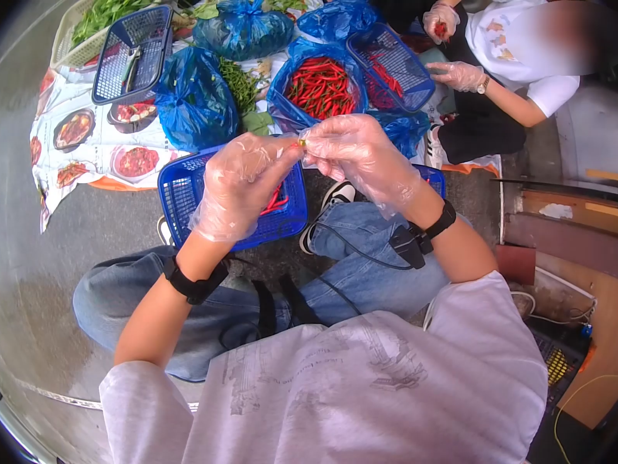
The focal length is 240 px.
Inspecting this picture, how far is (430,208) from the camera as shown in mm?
271

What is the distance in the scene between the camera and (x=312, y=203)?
2.540ft

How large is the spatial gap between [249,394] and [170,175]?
19.40 inches

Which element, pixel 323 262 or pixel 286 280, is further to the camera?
pixel 323 262

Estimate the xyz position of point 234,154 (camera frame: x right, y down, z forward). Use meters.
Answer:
(-0.073, -0.076, 0.216)

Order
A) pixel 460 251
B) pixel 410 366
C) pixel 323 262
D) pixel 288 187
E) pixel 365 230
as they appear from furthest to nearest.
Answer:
1. pixel 323 262
2. pixel 288 187
3. pixel 365 230
4. pixel 460 251
5. pixel 410 366

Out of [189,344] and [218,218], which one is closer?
[218,218]

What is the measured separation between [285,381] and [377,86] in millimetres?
924

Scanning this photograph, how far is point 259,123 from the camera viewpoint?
2.244 feet

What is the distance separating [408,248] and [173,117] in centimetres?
63.2

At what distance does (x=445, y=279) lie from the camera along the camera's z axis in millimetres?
378

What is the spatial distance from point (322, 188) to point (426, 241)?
1.768ft

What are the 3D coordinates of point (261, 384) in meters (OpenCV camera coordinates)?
(-0.052, 0.169, 0.221)

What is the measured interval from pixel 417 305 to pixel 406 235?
20.2cm

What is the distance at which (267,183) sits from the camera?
24.8 centimetres

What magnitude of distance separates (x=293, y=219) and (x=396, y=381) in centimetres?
46.2

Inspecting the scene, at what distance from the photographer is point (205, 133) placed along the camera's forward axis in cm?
55.6

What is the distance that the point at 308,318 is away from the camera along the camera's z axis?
44.1cm

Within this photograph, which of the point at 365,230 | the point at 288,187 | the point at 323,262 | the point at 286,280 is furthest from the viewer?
the point at 323,262

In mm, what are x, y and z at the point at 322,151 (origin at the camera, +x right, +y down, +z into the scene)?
(15, -87, 245)

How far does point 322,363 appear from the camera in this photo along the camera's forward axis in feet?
0.817

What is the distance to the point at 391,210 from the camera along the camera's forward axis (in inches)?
10.33

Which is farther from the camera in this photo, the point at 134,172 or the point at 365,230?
the point at 134,172
